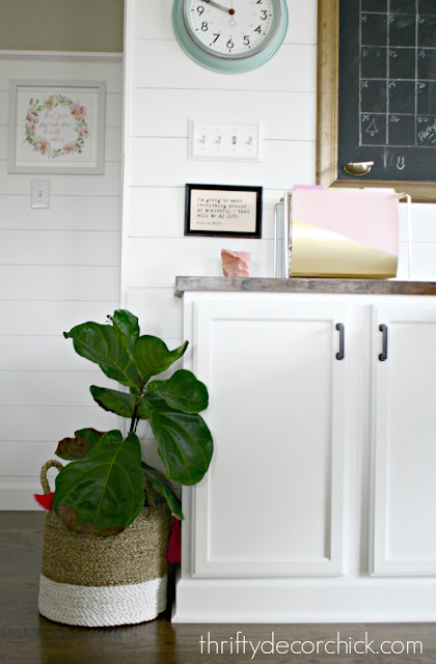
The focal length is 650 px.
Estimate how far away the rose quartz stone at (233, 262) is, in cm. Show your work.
Endpoints: (221, 263), (249, 263)
Physical span ≈ 8.3 cm
Span in pixels = 249 − 221 = 28 px
Distance = focal length × physical span ÷ span in pixels = 650 × 8.3 ÷ 28 = 192.7 cm
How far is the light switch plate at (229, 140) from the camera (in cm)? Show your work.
Endpoints: (188, 140), (261, 142)
Physical span ≈ 22.4 cm
Span in pixels = √((261 − 188)² + (142 − 140)²) = 73 px
Distance = focal length × physical span ÷ span in pixels = 650 × 22.4 ÷ 73 = 199.5 cm
